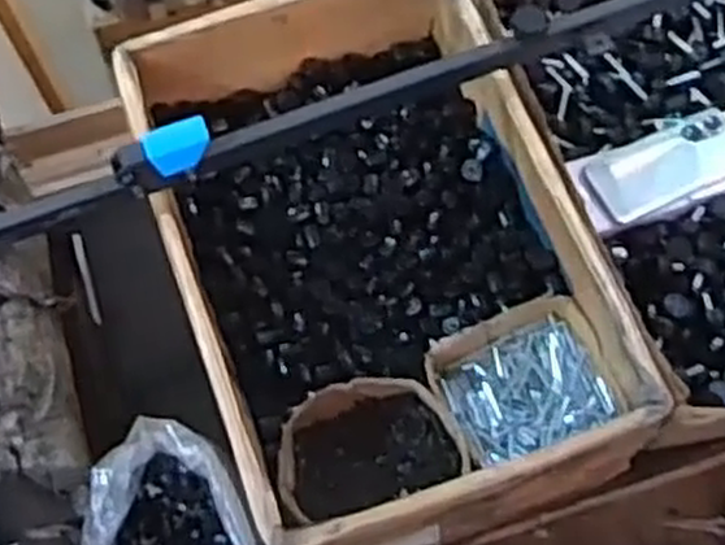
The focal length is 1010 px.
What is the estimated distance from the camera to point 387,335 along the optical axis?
0.985m

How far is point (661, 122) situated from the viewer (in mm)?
1064

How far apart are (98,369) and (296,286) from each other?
29.9cm

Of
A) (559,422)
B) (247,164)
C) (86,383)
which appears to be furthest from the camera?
(86,383)

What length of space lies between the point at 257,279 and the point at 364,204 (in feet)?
0.431

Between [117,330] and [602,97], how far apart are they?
1.966ft

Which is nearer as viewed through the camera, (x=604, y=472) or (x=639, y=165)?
(x=604, y=472)

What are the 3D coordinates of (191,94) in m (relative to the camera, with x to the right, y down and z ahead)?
(-0.178, -0.186, 1.065)

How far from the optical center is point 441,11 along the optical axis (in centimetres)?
106.8

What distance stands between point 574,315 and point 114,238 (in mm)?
528

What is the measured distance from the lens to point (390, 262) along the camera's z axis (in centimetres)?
100.6

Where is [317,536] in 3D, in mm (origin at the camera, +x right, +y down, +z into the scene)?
(-35, 205, 783)

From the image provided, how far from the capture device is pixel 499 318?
955mm

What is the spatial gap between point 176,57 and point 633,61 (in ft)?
1.583

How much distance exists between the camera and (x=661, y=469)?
3.121ft

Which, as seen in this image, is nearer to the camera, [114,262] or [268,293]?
[268,293]

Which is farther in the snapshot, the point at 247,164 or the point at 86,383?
the point at 86,383

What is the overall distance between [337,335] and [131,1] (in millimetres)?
1233

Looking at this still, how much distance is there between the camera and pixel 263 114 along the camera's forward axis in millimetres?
1068

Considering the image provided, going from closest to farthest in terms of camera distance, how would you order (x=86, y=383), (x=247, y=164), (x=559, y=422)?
(x=559, y=422), (x=247, y=164), (x=86, y=383)

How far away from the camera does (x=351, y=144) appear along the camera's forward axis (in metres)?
1.063

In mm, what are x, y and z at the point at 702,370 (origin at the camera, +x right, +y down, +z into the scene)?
(313, 90, 931)

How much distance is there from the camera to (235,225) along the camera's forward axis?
1.001 m
